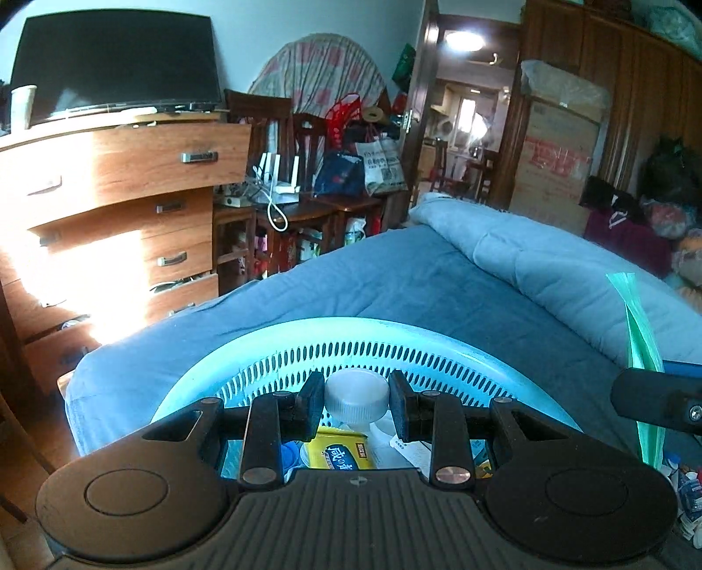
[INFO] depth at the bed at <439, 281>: 0.78 meters
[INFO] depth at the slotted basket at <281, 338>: 0.29 meters
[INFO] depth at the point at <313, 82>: 1.62 meters
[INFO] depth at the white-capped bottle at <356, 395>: 0.13 meters
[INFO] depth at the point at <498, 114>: 2.26 meters
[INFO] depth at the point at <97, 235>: 0.74 meters
